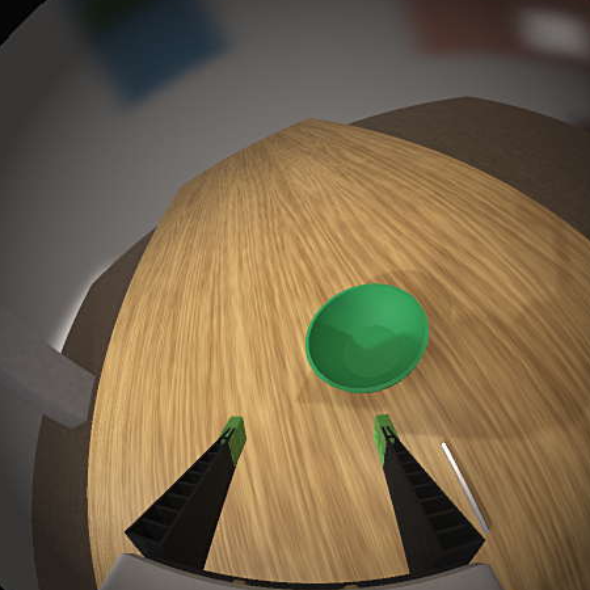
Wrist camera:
How far from the camera would you say the spot at [224, 408] is? No need to be exact.
23 cm.
Report the depth value at the spot at [403, 303]. No need to be exact.
20 cm.
depth from camera for the spot at [509, 376]
No need to be exact.
14 cm.
Find the distance between the bowl @ [367, 338] and the camera. No need to be exact.
21 cm.
Looking at this photo, what's the depth of the spot at [279, 268]? No need to be exact.
34 cm.
Order the spot at [504, 239] and the spot at [340, 185] by distance to the camera: which is closest?
The spot at [504, 239].
What's the range from the camera to the spot at [464, 220]? No need to be exact.
26 cm.
